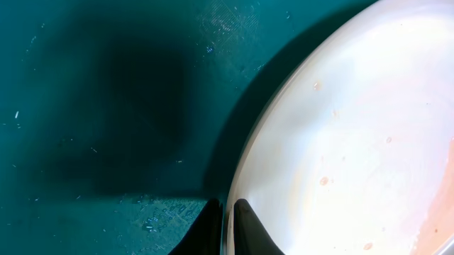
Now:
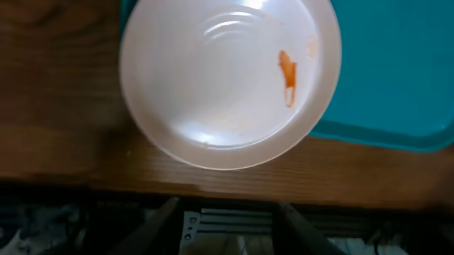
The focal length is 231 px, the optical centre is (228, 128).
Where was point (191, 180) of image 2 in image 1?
out of view
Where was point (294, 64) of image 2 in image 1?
out of view
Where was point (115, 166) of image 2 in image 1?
out of view
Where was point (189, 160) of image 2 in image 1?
out of view
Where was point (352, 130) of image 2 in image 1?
out of view
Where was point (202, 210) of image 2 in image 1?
out of view
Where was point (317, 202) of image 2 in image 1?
out of view
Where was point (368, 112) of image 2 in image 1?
out of view
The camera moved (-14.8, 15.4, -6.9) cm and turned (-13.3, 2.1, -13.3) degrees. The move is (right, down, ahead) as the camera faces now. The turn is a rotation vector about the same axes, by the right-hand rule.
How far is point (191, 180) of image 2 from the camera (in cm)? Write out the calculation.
In image 1: out of view, so can't triangulate
Estimated depth ≈ 28.5 cm
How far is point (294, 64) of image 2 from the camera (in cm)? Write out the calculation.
In image 1: out of view, so can't triangulate
Estimated depth ≈ 21.6 cm
